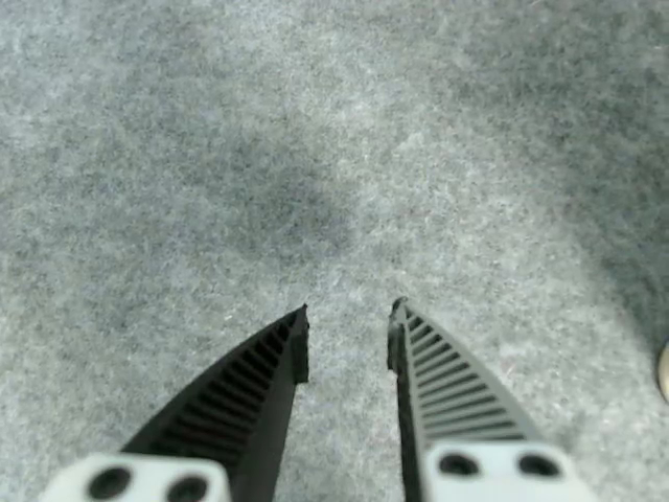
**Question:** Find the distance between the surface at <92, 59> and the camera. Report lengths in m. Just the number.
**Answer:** 0.179

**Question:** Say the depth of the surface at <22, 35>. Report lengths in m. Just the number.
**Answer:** 0.183

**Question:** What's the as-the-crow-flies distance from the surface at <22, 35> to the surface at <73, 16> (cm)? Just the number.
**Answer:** 2.2

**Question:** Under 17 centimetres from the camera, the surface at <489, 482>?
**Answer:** Yes.

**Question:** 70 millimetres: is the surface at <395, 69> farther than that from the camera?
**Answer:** Yes.

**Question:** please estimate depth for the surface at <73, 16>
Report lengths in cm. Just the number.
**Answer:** 18.1

